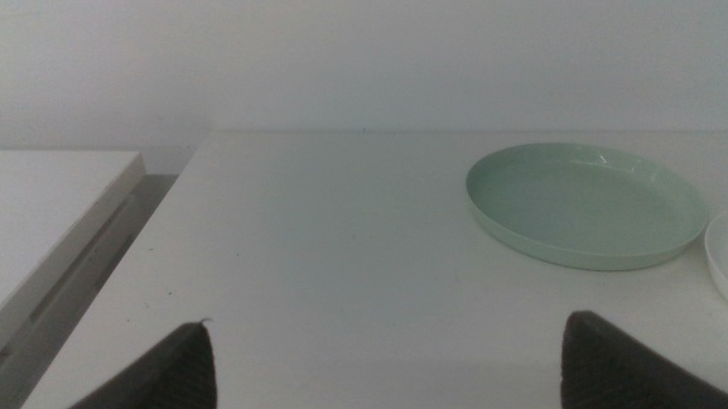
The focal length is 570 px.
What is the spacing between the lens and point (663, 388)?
0.085m

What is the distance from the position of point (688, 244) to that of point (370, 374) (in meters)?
0.248

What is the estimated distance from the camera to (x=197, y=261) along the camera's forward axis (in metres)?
0.418

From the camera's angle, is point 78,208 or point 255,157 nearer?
point 78,208

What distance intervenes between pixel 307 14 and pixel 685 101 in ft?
1.320

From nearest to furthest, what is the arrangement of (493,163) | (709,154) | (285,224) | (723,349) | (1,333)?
1. (723,349)
2. (1,333)
3. (285,224)
4. (493,163)
5. (709,154)

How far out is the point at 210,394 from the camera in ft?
0.376

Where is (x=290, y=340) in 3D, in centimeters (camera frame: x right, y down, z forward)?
(-4.4, 8.3, 34.7)

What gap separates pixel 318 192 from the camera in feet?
1.659

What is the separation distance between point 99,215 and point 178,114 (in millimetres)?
167

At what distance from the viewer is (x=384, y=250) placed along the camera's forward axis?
16.83 inches

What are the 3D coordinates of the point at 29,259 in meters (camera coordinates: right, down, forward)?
(-0.242, 0.040, 0.418)

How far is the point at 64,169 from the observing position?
54.5 centimetres

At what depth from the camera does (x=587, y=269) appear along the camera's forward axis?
15.81 inches

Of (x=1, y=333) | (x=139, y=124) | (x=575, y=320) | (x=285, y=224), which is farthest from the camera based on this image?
(x=139, y=124)

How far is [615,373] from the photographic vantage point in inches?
3.75

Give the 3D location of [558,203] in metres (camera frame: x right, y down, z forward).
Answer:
(0.163, 0.000, 0.478)

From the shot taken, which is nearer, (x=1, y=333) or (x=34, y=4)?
(x=1, y=333)

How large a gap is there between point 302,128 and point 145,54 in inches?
6.85

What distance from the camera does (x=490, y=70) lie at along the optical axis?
1.933 feet

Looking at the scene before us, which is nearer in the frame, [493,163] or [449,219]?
[449,219]
